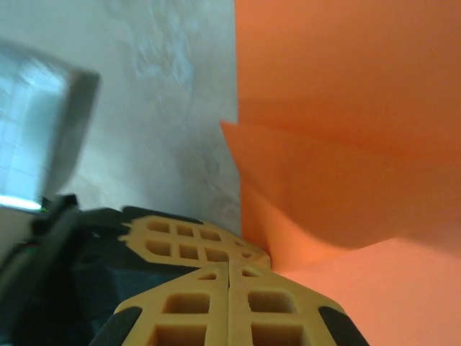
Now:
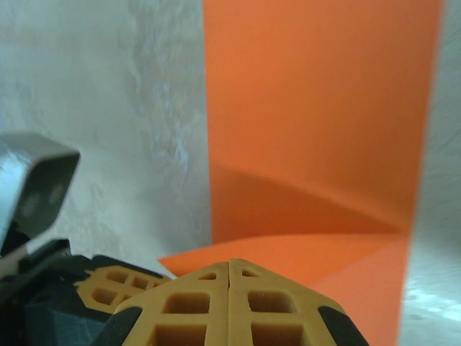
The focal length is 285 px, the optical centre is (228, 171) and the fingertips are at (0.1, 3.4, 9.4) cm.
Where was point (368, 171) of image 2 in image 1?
out of view
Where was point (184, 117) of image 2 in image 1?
[186, 7]
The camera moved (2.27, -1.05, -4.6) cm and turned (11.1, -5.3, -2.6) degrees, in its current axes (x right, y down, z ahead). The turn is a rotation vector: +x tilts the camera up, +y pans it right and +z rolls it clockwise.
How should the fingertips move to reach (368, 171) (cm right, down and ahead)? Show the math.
In image 1: out of view, so can't triangulate
Estimated depth ≈ 10.4 cm
Right of the camera = (x - centre x) · depth / focal length = (368 - 228) · 10.4 / 285 = 5.1 cm
Down from the camera = (y - centre y) · depth / focal length = (171 - 171) · 10.4 / 285 = 0.0 cm
Offset = (right, down, depth) - fingertips = (5.1, 0.0, 10.4) - (0.1, 3.4, 9.4) = (5.0, -3.4, 1.0) cm
Would closing now pinch that exact spot? no
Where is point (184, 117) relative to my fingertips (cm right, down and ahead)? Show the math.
In image 1: (186, 7)
Lens distortion: small
Corrected for the turn = (186, 7) rotated by (-11.1, 5.3, 2.6) degrees = (221, 74)
Shift in y = 74 - 117 = -43 px
Pixels from centre = 74 - 171 = -97 px
Depth = (focal length · move down - pixels from centre · move ahead) / shift = (285 · (-1.05) - (-97) · (-4.6)) / (-43) = (-299.25 - 446.2) / (-43) = -745.45 / (-43) = 17.3 cm
Right of the camera = (x - centre x) · depth / focal length = (184 - 228) · 17.3 / 285 = -2.7 cm
Down from the camera = (y - centre y) · depth / focal length = (117 - 171) · 17.3 / 285 = -3.3 cm
Offset = (right, down, depth) - fingertips = (-2.7, -3.3, 17.3) - (0.1, 3.4, 9.4) = (-2.8, -6.7, 7.9) cm
Would closing now pinch that exact spot? no
